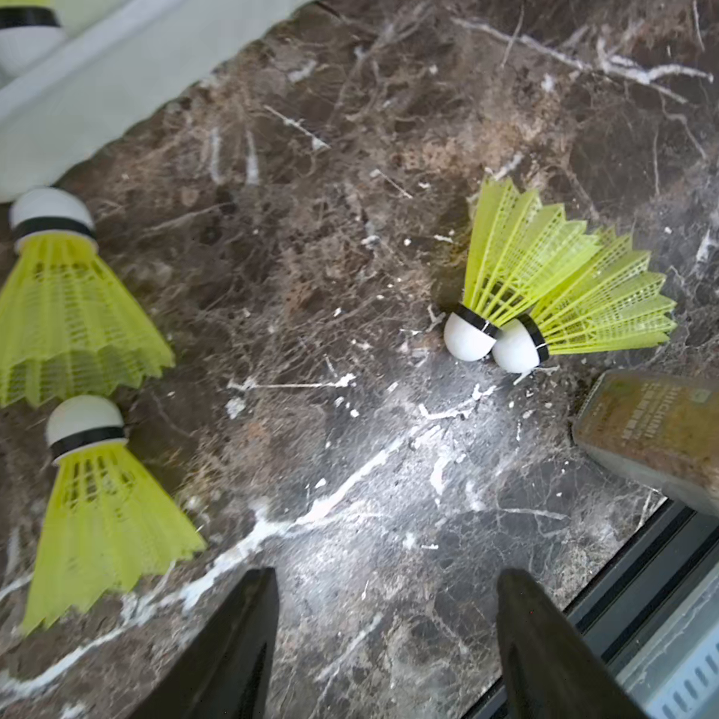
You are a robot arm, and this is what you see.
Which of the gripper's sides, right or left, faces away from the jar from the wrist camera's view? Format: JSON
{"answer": "left"}
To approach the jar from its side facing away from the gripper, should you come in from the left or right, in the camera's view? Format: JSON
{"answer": "right"}
